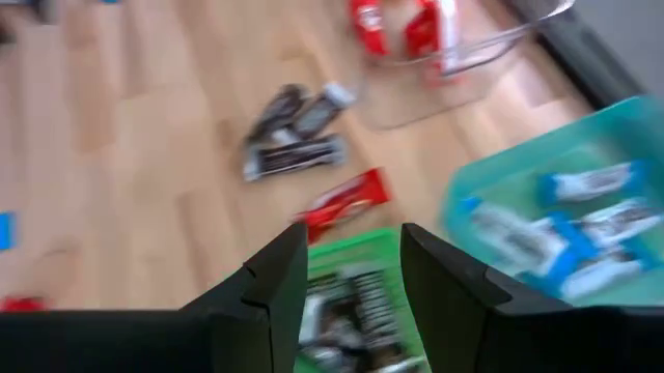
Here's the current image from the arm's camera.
In the photo, the teal bin at 616,136 is found to the right of the gripper.
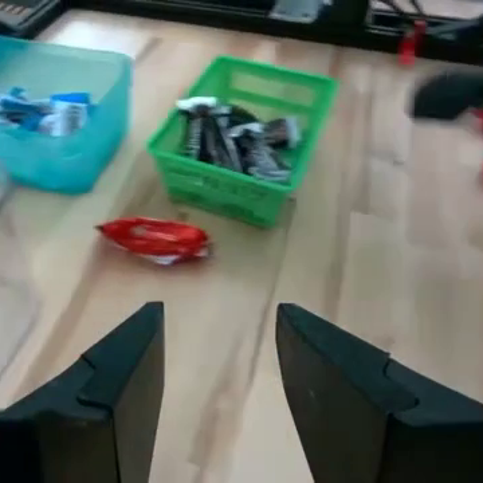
In the photo, the green basket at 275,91 is found to the right of the gripper.
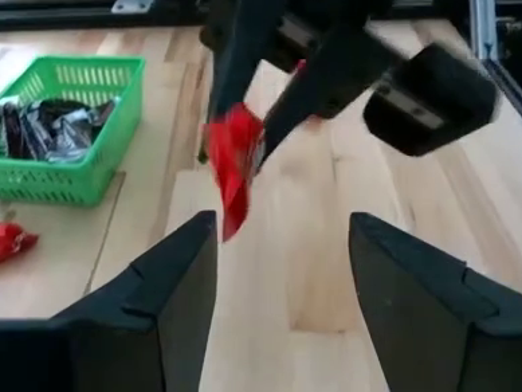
In the photo, the green basket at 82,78 is found to the left of the gripper.
